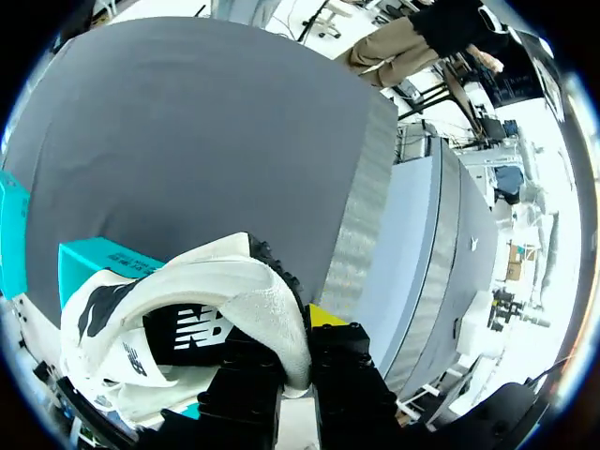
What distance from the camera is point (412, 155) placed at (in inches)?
51.90

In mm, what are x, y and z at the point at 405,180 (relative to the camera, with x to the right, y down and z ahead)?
(502, -231, 812)

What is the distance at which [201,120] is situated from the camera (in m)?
0.319

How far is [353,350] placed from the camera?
7.5 centimetres

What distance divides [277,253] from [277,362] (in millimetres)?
318

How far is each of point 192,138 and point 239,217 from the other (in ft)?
0.611

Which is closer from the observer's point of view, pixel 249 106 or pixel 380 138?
pixel 249 106

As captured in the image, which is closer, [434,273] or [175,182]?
[175,182]

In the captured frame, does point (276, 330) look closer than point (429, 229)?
Yes

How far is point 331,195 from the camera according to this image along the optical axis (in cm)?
42.9

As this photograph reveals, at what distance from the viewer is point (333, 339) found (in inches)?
3.11

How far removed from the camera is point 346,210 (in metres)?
0.445

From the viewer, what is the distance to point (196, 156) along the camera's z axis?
1.056 ft

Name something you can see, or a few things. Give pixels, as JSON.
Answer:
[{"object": "shoe", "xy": [187, 309]}]

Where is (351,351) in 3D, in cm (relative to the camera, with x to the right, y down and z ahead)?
(2.4, 5.5, 7.5)

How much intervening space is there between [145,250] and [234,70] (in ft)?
1.425

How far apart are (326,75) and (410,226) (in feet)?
2.111

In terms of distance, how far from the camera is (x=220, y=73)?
32.1 cm
